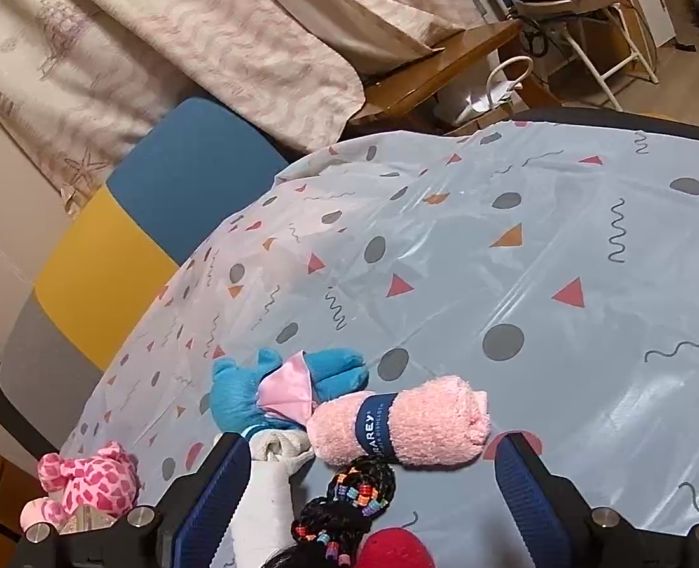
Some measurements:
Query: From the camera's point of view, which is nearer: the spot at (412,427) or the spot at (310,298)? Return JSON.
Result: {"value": "spot at (412,427)"}
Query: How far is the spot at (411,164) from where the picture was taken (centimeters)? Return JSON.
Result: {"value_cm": 57.3}
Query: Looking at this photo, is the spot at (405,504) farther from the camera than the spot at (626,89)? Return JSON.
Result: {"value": false}
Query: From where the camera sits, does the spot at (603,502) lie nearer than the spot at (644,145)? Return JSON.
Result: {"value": true}
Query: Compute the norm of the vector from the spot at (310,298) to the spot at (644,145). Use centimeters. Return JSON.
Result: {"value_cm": 39.8}
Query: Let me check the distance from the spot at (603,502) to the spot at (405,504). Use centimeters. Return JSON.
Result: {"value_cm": 12.2}
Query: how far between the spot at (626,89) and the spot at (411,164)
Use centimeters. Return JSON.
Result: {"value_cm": 139.7}
